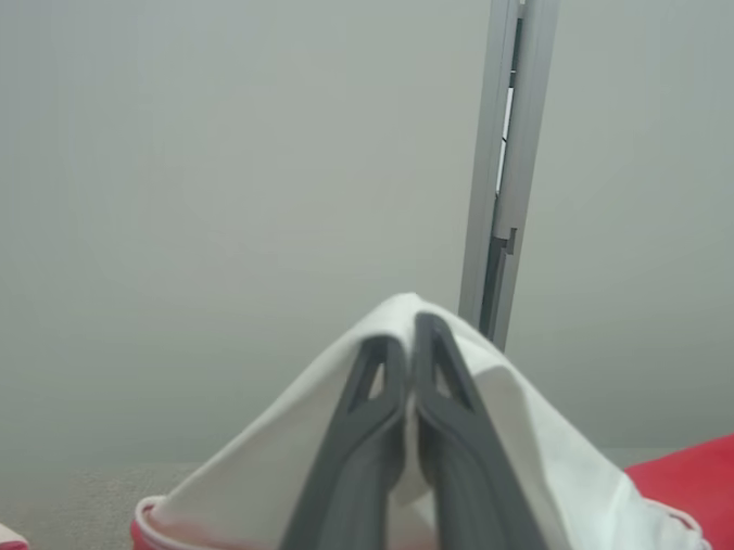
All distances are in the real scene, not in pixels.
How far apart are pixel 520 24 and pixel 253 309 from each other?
18.08 inches

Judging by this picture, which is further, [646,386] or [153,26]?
[646,386]

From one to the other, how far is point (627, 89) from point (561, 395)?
0.409 m

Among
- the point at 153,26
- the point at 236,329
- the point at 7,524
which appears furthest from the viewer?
the point at 236,329

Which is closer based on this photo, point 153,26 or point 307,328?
point 153,26

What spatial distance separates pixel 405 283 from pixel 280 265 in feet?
0.502

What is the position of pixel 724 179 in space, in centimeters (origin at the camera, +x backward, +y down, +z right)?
(-63.6, -12.2, 45.3)

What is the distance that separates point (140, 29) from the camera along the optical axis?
1.905 ft

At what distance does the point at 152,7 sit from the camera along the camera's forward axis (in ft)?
1.884

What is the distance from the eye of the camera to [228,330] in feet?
2.225

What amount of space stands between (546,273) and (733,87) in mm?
316

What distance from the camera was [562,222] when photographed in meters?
0.656

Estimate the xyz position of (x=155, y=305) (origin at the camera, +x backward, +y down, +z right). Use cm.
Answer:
(-66.7, 3.7, -25.3)

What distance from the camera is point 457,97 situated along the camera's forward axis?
602mm

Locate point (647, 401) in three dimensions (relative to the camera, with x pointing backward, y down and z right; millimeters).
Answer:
(-728, 184, 405)

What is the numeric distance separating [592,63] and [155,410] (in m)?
0.688

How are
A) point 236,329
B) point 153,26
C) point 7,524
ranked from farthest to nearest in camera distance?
point 236,329, point 153,26, point 7,524

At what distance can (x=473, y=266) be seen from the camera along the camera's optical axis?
2.180 ft

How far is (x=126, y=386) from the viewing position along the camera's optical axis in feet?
2.295

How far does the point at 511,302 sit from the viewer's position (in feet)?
2.254

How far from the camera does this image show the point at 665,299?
0.683 metres

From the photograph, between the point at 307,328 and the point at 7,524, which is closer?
the point at 7,524

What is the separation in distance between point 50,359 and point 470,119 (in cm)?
58.8
